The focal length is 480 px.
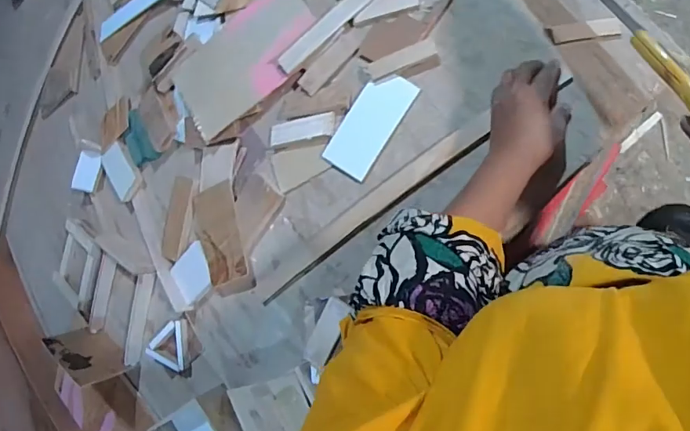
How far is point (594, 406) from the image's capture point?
183mm

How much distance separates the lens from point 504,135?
47.5 cm

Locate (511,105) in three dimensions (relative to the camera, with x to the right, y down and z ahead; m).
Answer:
(0.170, -0.119, 0.479)

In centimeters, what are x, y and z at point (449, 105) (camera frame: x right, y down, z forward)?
(12.4, -13.6, 57.1)

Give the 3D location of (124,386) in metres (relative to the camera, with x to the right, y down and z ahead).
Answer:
(-0.411, 0.277, 0.754)

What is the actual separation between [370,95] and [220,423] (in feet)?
1.583

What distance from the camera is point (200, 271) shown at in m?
0.677

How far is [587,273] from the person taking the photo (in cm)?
33.5

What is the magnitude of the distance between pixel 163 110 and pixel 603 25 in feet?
2.083

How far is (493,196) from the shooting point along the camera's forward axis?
0.447 meters

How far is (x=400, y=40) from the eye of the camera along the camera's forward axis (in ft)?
1.970

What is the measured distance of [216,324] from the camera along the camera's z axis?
679 mm

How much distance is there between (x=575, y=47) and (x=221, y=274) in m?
0.548

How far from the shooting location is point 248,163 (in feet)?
2.218

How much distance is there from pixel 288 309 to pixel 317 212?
135 millimetres

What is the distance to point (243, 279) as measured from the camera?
655 mm

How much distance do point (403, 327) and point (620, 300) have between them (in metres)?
0.149
